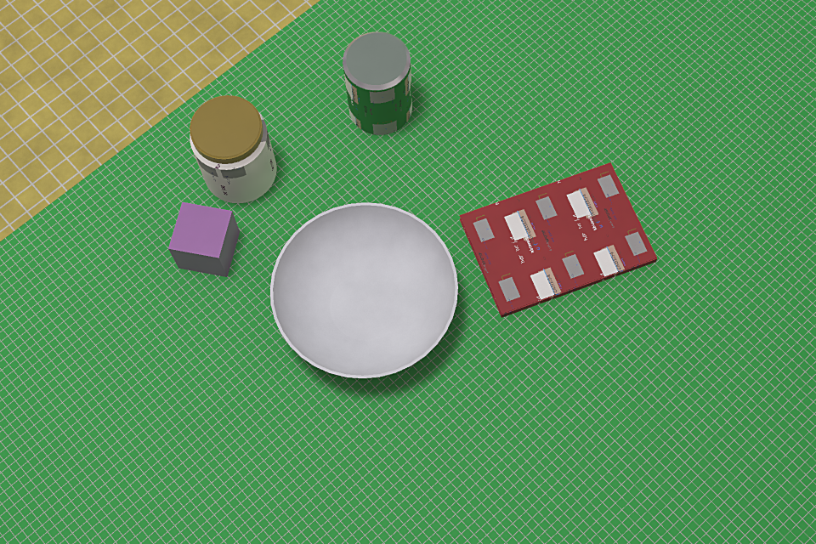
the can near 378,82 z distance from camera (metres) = 1.3
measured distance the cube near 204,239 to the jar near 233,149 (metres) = 0.1
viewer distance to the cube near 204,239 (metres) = 1.3
